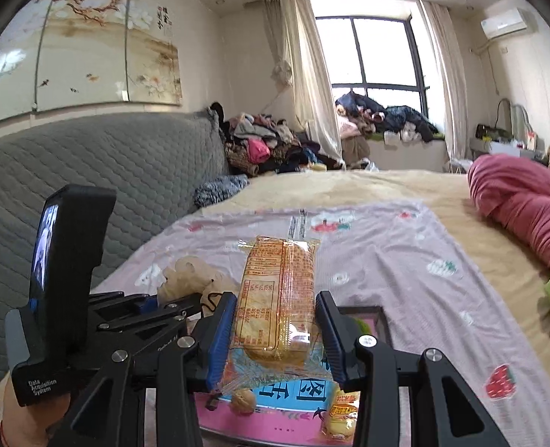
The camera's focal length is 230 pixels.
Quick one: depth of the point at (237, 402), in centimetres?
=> Roughly 21.5 cm.
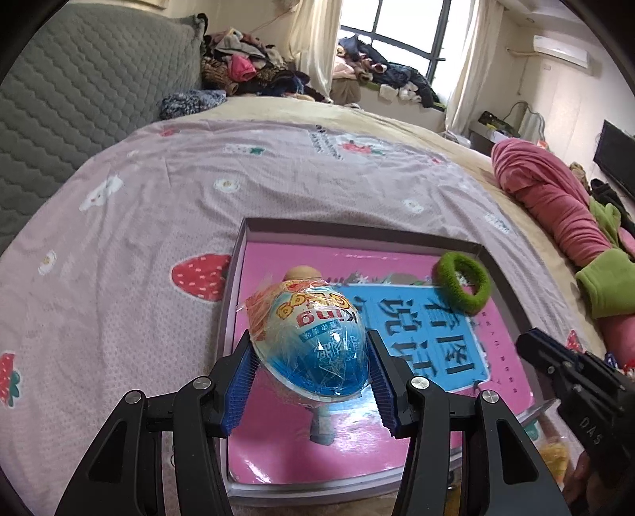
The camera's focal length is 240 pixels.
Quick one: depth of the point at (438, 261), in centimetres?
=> Roughly 25.4 cm.
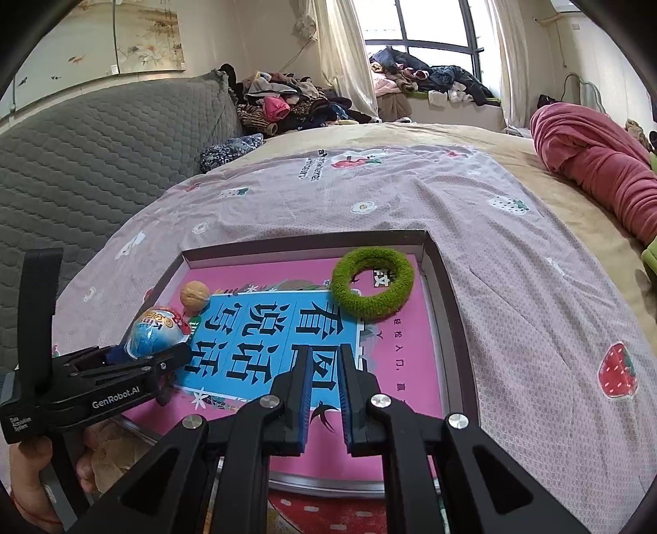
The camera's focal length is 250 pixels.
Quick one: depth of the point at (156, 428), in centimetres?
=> Roughly 15.2 cm.
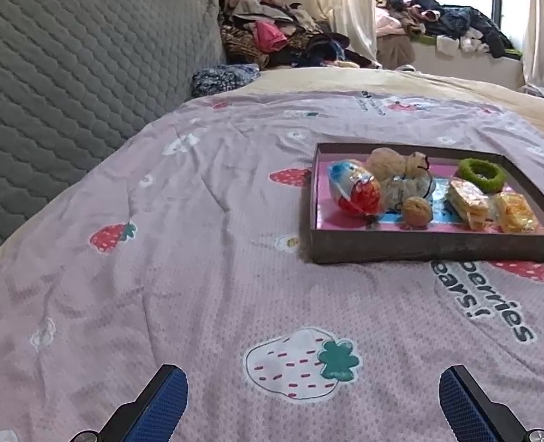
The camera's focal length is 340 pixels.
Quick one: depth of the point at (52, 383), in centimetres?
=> Roughly 19.9 cm.
